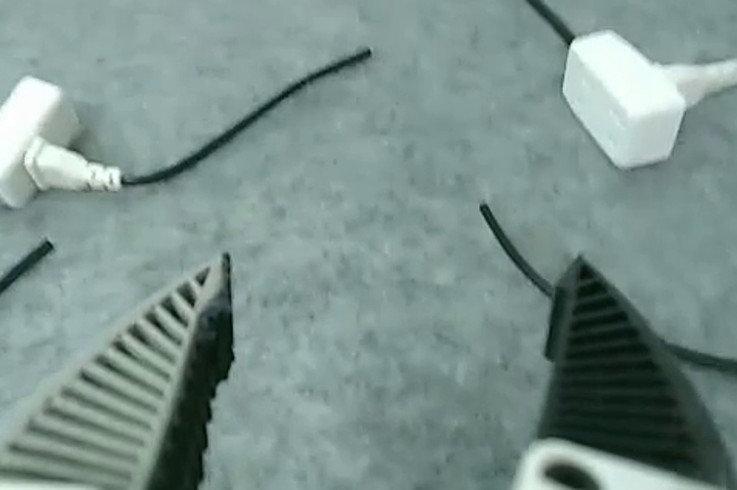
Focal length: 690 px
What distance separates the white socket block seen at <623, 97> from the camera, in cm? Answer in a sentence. Looking through the camera, the white socket block seen at <623, 97> is about 24.4 centimeters away.
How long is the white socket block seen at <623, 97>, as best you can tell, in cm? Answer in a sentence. In the real world, the longest dimension of the white socket block seen at <623, 97> is about 5.5 centimeters.
